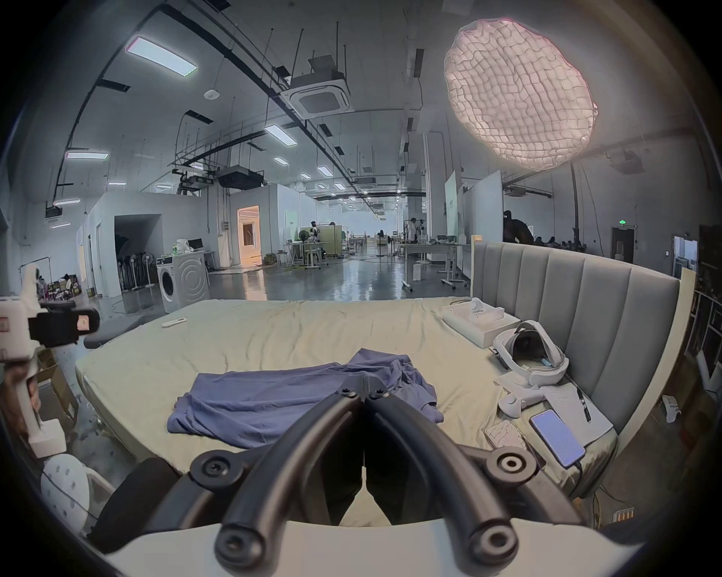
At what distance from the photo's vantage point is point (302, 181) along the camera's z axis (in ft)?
21.959

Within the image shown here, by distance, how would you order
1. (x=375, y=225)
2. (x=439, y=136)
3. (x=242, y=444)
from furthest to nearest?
(x=375, y=225) → (x=439, y=136) → (x=242, y=444)

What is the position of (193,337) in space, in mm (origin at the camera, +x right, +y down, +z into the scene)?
(-754, 221, 757)

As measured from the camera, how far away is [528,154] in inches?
29.58

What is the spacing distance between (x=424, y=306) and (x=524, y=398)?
757 mm

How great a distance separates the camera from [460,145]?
4.971 metres

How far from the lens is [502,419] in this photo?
35.0cm

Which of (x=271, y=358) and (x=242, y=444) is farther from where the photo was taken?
(x=271, y=358)

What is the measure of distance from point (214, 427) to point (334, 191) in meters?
7.534

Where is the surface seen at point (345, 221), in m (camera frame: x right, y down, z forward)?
(-0.514, -2.266, 6.940)

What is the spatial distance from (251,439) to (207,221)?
26.698 feet

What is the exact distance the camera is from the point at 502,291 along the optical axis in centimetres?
83.2

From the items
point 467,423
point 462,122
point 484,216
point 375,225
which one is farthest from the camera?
point 375,225

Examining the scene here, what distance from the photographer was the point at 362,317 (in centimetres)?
99.8

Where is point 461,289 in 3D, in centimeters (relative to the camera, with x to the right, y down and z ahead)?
(165.3, 1.5, 329.1)

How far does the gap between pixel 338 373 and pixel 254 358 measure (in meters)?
0.308

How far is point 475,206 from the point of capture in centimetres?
321.1

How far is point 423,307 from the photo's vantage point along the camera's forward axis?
109.0 centimetres

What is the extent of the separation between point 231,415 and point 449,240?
398.5 centimetres

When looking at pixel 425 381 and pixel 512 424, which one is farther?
pixel 425 381

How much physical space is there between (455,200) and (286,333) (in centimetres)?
413.6

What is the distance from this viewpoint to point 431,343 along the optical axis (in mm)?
722

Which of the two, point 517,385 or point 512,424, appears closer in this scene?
point 512,424
